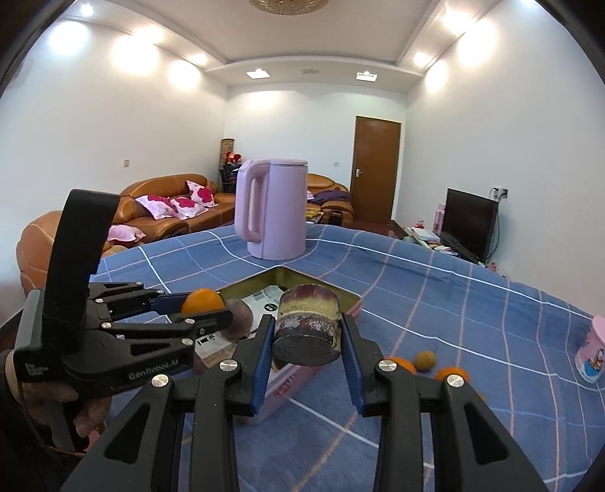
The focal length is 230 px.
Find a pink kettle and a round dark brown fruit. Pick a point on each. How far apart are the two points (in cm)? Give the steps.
Pink kettle: at (272, 187), depth ~ 43.9 cm
Round dark brown fruit: at (240, 327), depth ~ 24.6 cm
Gap across the image ~ 21.9 cm
Depth gap = 43.9 - 24.6 = 19.3 cm
Straight-line distance = sqrt(gap across the image**2 + depth gap**2) = sqrt(21.9**2 + 19.3**2) = 29.2 cm
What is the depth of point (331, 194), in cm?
354.6
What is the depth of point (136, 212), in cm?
187.7
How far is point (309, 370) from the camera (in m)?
0.205
